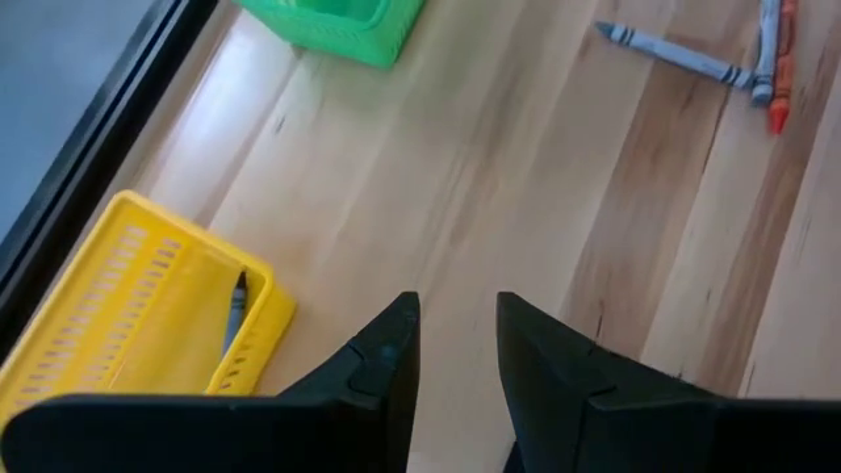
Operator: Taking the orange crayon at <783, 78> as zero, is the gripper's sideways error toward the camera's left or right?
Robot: left
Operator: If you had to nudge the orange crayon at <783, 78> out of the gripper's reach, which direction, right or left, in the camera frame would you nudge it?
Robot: right
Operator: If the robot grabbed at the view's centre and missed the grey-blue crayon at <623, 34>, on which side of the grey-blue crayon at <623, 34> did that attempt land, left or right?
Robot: left
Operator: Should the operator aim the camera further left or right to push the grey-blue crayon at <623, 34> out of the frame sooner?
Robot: left
